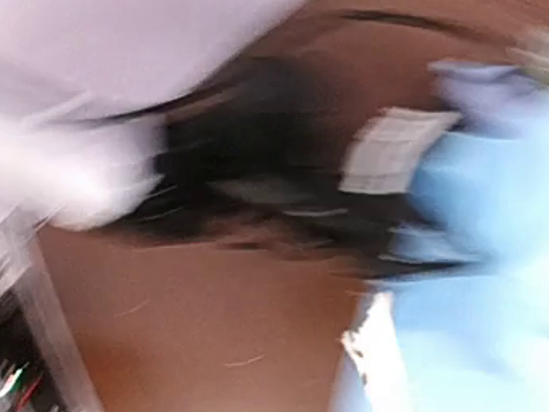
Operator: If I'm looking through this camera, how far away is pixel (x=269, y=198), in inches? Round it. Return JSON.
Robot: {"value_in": 14}
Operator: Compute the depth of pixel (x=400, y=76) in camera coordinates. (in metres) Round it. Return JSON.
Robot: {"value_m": 0.55}
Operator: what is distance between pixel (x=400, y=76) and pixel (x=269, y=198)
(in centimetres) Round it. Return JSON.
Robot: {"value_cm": 26}
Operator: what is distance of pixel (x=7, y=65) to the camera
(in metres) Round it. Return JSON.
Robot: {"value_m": 0.59}
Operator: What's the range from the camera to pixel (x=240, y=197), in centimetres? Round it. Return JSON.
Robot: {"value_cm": 36}
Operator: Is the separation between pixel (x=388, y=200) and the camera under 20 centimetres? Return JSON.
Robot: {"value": false}
